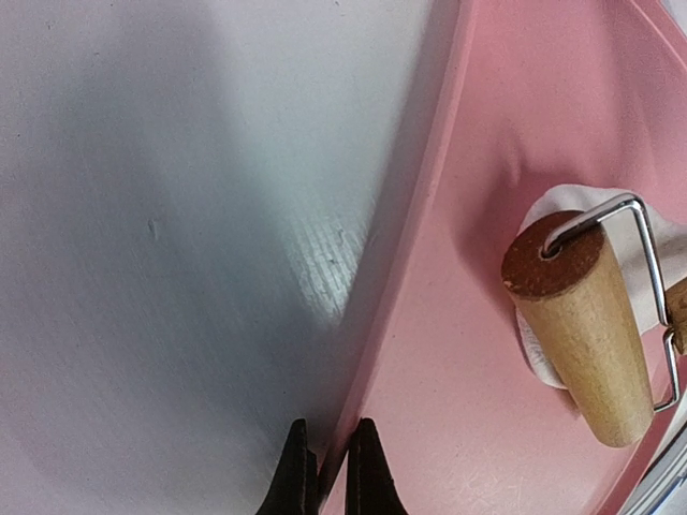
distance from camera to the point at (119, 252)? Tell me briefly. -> I'd estimate 3 in.
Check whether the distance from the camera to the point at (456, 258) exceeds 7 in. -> no
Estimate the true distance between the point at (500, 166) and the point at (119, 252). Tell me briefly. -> About 4 in.
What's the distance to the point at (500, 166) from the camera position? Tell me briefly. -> 4 in from the camera.
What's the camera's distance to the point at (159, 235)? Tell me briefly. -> It's about 3 in away.
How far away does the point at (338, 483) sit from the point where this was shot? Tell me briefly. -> I'd estimate 4 in.
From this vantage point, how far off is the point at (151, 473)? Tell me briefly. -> Looks like 4 in.
